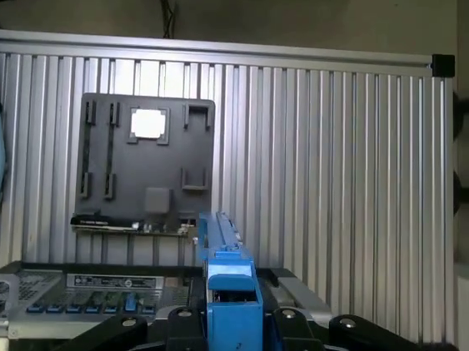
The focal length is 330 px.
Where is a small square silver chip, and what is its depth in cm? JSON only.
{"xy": [147, 124], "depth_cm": 49.4}
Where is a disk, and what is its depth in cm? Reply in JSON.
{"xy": [231, 305], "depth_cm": 10.3}
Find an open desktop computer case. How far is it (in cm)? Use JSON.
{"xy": [61, 290], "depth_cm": 43.3}
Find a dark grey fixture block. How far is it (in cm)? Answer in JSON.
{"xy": [144, 173], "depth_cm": 50.0}
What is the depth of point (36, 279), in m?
0.447
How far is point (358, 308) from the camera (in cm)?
53.2
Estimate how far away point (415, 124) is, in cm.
55.2
